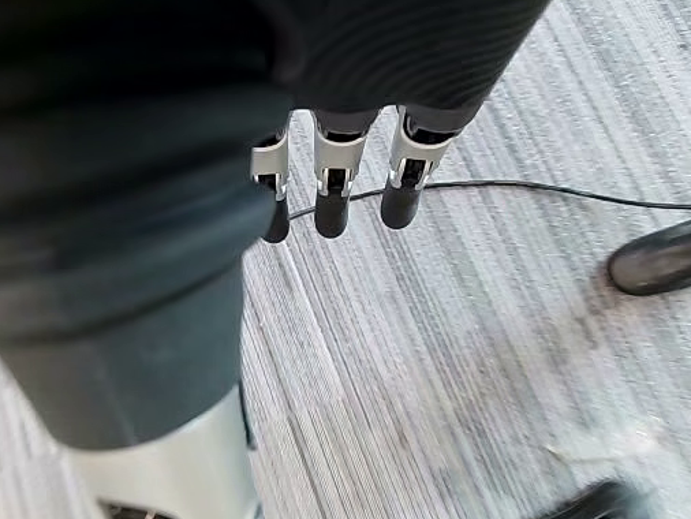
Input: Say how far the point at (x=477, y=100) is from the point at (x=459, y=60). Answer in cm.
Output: 2.6
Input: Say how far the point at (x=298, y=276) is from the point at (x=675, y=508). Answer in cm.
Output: 51.5
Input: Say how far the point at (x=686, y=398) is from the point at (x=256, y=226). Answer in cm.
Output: 59.5
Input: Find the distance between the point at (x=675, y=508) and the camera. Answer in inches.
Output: 19.2
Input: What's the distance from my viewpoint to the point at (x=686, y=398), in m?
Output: 0.491
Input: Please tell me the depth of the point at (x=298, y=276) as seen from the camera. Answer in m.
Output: 0.613
